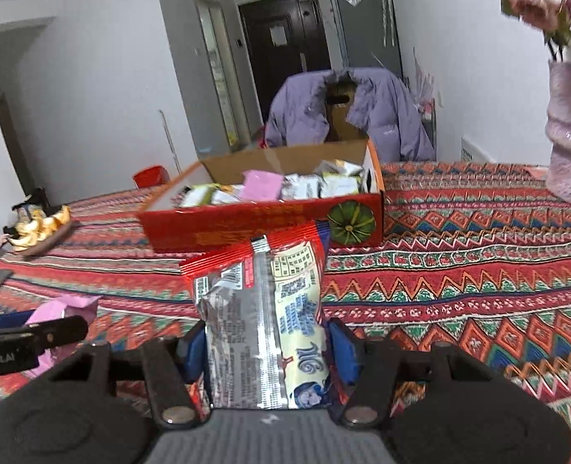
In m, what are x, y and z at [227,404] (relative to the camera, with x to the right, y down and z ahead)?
(-0.022, 0.066, 0.104)

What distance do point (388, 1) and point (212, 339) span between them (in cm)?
309.6

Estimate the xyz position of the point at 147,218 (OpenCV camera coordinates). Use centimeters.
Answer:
(-19.2, -2.1, 40.2)

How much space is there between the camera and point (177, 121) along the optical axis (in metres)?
2.667

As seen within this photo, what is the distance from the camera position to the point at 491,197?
1.381 feet

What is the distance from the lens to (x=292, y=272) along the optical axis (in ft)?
0.495

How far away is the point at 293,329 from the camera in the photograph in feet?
0.409

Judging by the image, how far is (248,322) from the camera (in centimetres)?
13.1

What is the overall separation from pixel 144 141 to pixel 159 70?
75.1cm

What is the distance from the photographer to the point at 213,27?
10.702 feet

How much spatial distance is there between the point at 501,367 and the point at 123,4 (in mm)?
3394

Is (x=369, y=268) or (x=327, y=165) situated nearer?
(x=369, y=268)

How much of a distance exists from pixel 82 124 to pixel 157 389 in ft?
12.199

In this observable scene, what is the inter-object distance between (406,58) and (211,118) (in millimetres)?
2060

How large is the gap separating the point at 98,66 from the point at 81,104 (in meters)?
0.498

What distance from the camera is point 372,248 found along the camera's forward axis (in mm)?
358

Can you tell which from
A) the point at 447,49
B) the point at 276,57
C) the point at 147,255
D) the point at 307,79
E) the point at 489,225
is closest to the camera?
the point at 489,225

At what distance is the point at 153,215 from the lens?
39.6 centimetres

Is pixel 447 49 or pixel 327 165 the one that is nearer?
pixel 327 165

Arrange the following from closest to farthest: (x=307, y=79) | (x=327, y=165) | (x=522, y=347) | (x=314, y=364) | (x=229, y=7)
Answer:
(x=314, y=364) → (x=522, y=347) → (x=327, y=165) → (x=307, y=79) → (x=229, y=7)

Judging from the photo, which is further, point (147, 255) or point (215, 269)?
point (147, 255)

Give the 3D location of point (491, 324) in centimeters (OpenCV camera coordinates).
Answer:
(18.7, 8.0, 22.6)

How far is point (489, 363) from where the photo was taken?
193 millimetres
